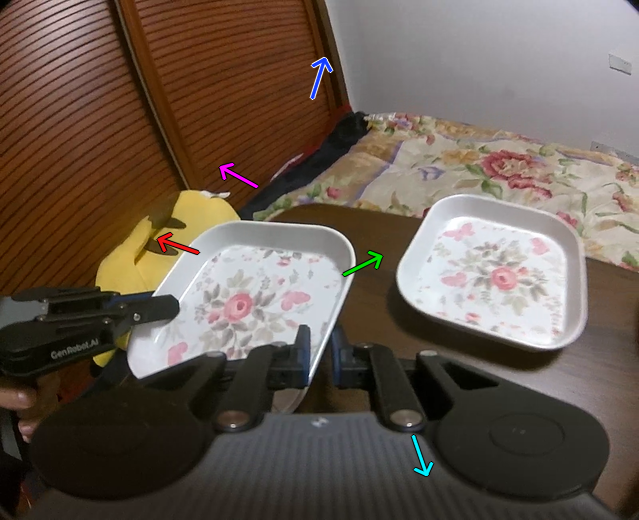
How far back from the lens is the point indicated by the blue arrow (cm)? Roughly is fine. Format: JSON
{"value_cm": 95}

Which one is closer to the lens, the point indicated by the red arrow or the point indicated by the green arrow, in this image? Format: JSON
{"value": "point indicated by the green arrow"}

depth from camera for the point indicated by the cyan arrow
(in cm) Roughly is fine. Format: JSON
{"value_cm": 4}

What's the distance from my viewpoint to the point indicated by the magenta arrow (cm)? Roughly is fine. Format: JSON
{"value_cm": 77}

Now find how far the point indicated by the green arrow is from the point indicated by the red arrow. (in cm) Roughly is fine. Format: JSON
{"value_cm": 50}

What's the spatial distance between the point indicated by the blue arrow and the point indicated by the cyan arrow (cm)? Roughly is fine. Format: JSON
{"value_cm": 123}

